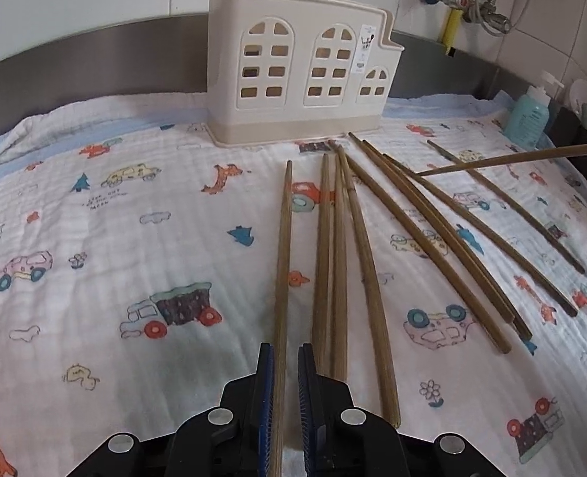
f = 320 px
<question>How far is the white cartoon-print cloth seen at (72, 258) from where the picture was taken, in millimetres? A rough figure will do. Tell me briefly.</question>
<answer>169 mm, roughly.</answer>
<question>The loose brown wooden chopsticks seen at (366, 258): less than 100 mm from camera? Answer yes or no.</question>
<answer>no</answer>
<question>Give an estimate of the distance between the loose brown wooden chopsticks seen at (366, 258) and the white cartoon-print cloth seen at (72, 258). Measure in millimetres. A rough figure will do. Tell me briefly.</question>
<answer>They're about 187 mm apart.</answer>
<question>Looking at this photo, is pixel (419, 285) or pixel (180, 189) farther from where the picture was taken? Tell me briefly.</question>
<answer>Pixel (180, 189), by depth.</answer>
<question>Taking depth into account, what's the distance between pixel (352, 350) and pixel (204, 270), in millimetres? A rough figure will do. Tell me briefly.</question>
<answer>About 92 mm, straight-line.</answer>
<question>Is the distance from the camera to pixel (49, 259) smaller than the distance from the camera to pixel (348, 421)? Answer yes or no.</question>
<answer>no</answer>
